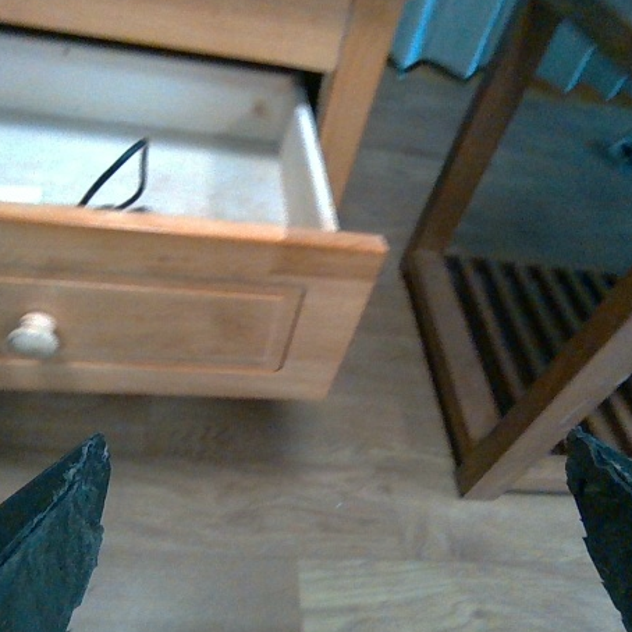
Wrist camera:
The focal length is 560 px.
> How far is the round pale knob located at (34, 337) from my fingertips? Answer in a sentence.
The Euclidean distance from the gripper fingertips to the round pale knob located at (34, 337) is 9.2 inches.
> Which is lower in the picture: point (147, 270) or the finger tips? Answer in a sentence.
In the picture, the finger tips appear lower than point (147, 270).
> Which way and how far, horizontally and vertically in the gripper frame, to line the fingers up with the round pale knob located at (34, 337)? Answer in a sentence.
To center the round pale knob located at (34, 337) on the tool axis, the gripper moves 5.5 inches left and 3.2 inches down.
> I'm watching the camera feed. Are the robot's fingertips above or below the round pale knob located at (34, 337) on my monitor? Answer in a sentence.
In the shot, the robot's fingertips are below the round pale knob located at (34, 337).
